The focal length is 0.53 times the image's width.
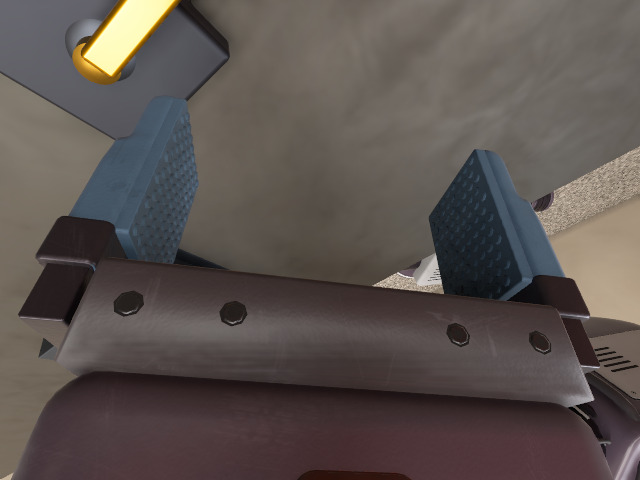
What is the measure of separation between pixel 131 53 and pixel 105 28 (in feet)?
0.046

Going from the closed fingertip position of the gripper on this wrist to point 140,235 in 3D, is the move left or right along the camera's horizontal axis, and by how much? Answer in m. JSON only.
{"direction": "left", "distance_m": 0.045}

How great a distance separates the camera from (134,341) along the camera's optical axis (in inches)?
2.24

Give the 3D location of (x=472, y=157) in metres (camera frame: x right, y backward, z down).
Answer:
(0.052, -0.120, -0.028)

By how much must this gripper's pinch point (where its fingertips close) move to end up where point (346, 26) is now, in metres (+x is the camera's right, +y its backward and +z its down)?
(0.014, -0.097, -0.111)

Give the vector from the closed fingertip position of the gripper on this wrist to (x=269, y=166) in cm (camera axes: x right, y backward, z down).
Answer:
(-4.7, -17.5, -3.7)

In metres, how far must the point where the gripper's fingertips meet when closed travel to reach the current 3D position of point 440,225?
0.049

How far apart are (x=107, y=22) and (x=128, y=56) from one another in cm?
1.6

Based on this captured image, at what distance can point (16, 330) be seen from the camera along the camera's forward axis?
1.387 ft

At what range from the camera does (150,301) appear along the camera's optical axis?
61 mm

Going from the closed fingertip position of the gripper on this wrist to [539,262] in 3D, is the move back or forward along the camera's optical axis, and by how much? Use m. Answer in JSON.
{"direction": "back", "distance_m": 0.036}

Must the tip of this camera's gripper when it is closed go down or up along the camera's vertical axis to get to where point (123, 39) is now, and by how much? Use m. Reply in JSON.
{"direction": "up", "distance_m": 0.073}

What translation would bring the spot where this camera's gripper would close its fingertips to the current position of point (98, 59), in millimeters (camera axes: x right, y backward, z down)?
(-115, -49, -65)

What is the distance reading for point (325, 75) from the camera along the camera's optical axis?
0.818 ft

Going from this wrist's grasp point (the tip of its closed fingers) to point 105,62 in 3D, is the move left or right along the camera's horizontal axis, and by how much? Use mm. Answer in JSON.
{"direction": "left", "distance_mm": 113}

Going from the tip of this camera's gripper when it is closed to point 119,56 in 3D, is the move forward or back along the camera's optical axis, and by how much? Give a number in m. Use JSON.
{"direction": "forward", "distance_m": 0.050}

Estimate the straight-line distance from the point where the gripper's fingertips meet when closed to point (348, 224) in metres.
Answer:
0.266

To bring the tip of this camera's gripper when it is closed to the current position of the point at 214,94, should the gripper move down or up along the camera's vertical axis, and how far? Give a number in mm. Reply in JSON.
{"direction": "up", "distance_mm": 75}

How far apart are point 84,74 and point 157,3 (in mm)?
59

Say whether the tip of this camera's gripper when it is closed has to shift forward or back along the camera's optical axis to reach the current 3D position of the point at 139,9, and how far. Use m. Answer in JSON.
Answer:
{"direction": "forward", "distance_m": 0.036}
